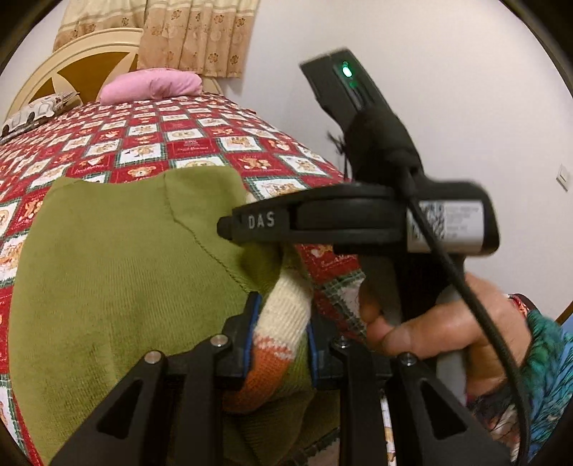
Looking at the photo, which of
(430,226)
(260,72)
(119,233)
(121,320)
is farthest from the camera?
(260,72)

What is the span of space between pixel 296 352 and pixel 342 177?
1.368 feet

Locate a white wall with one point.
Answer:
(447, 89)

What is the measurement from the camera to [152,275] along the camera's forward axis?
0.11 metres

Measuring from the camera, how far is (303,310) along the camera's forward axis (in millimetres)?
91

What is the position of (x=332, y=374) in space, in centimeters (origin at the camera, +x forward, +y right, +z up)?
(6.5, 1.8, -4.5)

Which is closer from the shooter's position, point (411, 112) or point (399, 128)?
point (399, 128)

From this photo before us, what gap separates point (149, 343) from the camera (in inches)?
3.38

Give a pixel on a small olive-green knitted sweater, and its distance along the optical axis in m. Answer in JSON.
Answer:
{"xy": [118, 286], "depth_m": 0.102}

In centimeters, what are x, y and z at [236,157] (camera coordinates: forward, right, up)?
(35.1, -7.3, 14.8)

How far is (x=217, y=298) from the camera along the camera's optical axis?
0.358 feet

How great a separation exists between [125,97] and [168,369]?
118.2cm

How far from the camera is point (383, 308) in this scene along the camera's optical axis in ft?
0.34

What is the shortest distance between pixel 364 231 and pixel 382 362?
50mm

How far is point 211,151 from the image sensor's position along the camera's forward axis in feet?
1.15

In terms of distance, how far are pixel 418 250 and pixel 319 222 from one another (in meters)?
0.04

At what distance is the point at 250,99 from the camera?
1530 mm

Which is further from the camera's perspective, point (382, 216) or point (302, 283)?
point (302, 283)

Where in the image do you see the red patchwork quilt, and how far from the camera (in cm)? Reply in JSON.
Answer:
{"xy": [186, 147], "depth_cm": 34.2}

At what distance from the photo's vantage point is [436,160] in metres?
0.87
